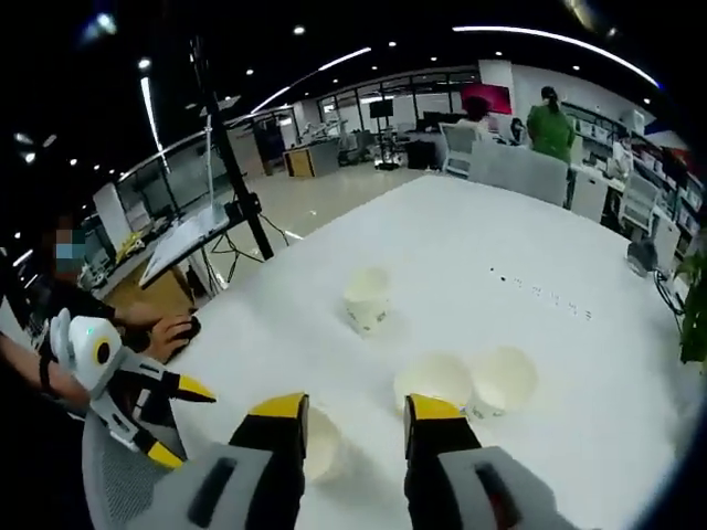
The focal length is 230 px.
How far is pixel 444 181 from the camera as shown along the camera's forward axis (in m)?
0.887

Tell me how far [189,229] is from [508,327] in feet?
2.544

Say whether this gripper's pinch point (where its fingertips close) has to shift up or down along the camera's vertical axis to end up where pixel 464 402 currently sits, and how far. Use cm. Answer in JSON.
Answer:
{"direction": "down", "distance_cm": 5.3}

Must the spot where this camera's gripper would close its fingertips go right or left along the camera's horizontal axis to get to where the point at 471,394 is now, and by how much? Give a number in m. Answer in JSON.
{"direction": "right", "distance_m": 0.096}

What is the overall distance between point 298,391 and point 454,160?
2.168 meters

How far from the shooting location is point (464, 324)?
1.082 feet

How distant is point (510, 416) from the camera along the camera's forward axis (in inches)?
7.93

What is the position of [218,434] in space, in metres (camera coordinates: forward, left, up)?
(0.239, 0.199, -0.222)

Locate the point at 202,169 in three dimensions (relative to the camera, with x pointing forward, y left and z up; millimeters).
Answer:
(4106, 3572, 2639)

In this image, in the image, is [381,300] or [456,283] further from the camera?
[456,283]

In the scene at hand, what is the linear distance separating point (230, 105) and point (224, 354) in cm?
536.6

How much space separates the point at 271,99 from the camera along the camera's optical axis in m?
3.923

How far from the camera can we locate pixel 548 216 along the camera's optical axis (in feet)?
1.809

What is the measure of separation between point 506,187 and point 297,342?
97.1 cm

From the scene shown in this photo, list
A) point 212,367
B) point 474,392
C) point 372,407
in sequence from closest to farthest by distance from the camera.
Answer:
1. point 474,392
2. point 372,407
3. point 212,367

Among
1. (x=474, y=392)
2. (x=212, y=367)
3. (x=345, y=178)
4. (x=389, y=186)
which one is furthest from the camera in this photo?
(x=345, y=178)

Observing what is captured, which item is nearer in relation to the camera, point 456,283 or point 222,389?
point 222,389

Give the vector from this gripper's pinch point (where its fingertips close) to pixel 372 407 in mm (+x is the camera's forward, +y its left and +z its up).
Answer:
(130, -11, -102)

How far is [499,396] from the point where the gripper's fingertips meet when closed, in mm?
138

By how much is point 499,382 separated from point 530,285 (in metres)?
0.289

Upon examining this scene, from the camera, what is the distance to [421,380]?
0.648 ft

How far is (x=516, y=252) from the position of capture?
17.40 inches

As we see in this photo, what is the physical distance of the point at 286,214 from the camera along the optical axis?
286.9 cm

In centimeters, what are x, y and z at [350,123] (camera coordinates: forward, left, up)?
(459.2, 10.2, 378.8)

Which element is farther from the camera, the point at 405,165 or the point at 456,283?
the point at 405,165

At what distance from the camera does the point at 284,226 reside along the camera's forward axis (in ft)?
8.368

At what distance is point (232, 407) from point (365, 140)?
17.576ft
